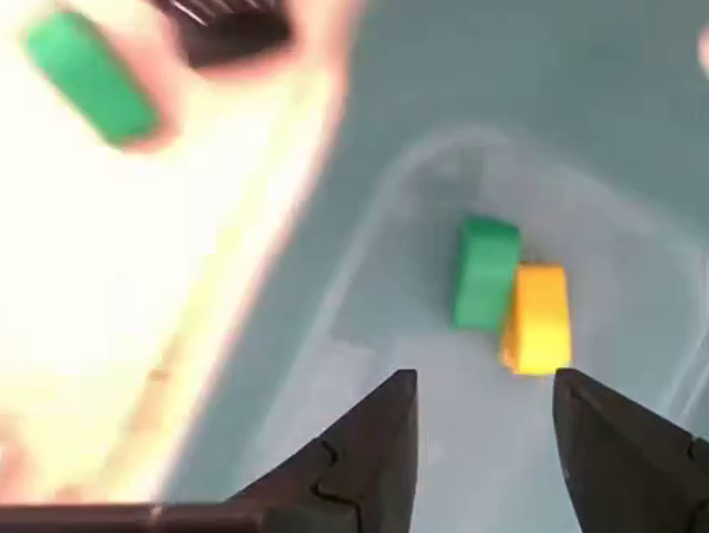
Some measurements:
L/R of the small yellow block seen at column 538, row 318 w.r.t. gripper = right
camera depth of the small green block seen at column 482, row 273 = 7.0 in
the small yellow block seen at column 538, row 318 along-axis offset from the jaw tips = 2.7 in
